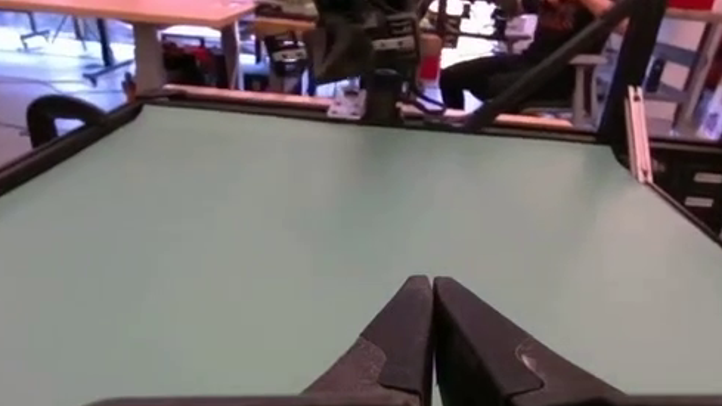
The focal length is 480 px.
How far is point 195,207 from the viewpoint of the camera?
508 mm

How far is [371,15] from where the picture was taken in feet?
1.874

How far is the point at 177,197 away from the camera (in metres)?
0.526

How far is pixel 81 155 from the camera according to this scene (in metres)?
0.608

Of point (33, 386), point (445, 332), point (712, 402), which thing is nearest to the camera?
point (712, 402)

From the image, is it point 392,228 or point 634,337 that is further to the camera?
point 392,228

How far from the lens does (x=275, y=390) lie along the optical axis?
0.301m

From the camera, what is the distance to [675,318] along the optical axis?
1.243ft

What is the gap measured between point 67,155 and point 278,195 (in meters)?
0.274

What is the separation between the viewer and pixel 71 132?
0.629 m

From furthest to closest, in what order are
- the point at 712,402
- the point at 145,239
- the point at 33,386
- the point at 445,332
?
the point at 145,239 → the point at 33,386 → the point at 445,332 → the point at 712,402

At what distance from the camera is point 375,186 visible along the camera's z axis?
1.899ft

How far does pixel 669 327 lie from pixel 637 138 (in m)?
0.404

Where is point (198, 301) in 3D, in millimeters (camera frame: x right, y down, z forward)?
(-124, 76, 372)

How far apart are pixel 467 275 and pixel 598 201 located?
261 mm

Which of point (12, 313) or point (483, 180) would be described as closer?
point (12, 313)

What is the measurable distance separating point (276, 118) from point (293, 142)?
0.110 m

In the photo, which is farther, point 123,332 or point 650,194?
point 650,194

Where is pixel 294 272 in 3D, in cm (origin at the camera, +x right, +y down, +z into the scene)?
(-5.7, 6.0, 41.5)

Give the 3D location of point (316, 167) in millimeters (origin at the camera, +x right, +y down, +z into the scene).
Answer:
(-56, -45, 620)

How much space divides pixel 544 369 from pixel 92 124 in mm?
706

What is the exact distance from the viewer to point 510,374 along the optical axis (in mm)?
61

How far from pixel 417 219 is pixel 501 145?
30.0 centimetres
